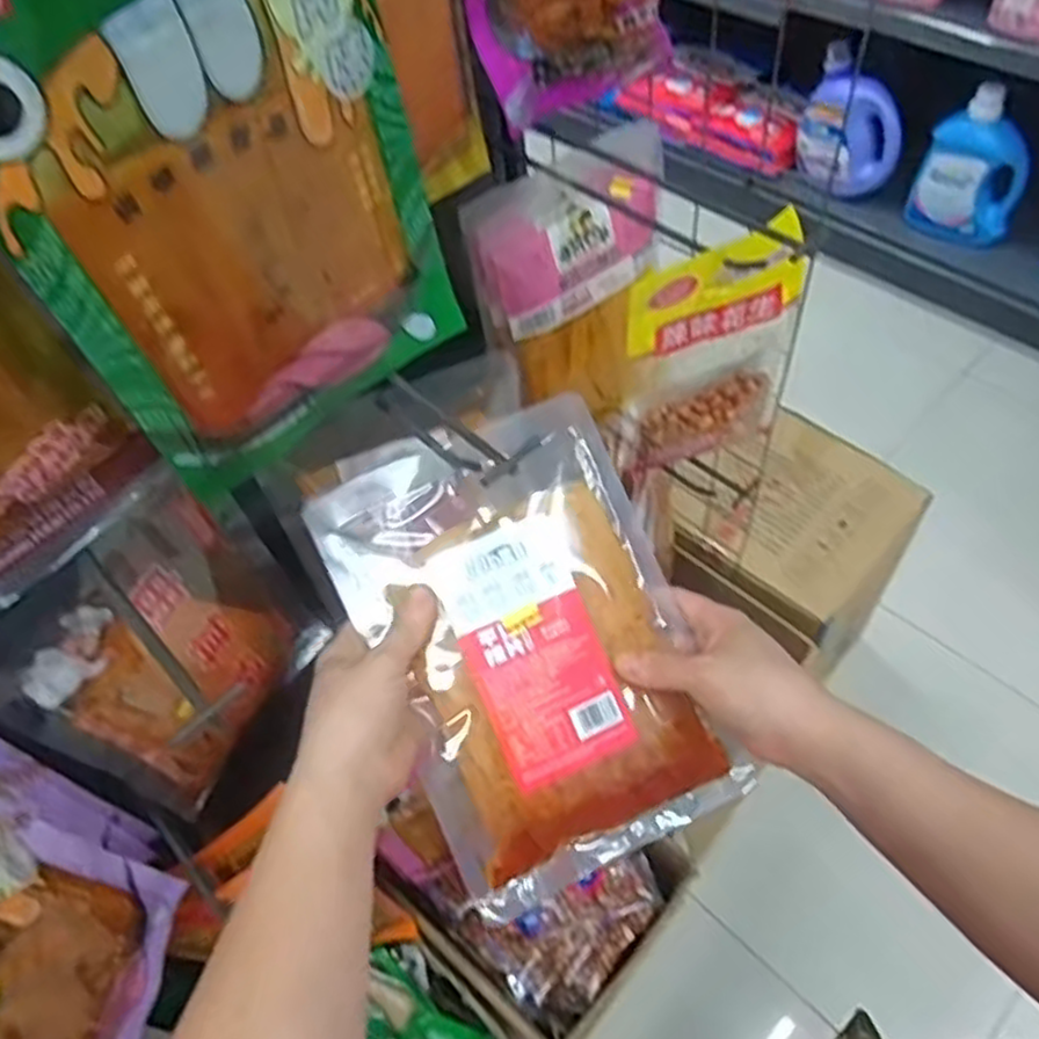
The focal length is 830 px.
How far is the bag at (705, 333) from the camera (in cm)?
61.8
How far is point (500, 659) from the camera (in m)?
0.465
